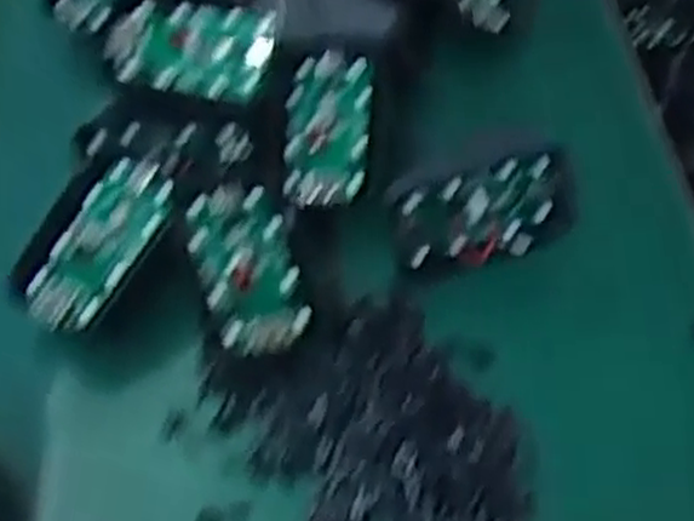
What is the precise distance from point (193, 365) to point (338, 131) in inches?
4.30

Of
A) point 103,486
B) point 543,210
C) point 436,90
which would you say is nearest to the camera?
point 103,486

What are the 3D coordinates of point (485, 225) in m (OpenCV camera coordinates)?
(0.052, -0.013, 0.356)

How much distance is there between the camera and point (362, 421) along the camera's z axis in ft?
1.051

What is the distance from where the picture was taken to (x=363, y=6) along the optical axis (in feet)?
1.327

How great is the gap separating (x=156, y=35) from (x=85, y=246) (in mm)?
91

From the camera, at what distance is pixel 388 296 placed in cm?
35.2

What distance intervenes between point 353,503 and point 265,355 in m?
0.058

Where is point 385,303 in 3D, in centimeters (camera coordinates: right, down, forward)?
(1.4, 1.6, 35.0)

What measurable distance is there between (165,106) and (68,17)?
0.105 metres

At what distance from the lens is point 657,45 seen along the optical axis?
721 millimetres

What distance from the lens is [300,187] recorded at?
0.371 m

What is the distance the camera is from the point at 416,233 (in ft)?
1.169

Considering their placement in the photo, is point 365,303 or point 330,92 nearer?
point 365,303

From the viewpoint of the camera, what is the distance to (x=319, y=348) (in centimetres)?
33.6

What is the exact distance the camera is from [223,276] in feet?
1.091

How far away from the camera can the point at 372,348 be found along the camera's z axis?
339mm

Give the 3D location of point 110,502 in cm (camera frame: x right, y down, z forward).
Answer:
(-8.0, 8.2, 32.4)

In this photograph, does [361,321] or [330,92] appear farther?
[330,92]

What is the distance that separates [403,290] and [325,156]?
63mm

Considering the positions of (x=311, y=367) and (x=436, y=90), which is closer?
(x=311, y=367)

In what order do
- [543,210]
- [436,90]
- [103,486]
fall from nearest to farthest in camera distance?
[103,486]
[543,210]
[436,90]

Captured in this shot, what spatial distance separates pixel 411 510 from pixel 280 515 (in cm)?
4.3
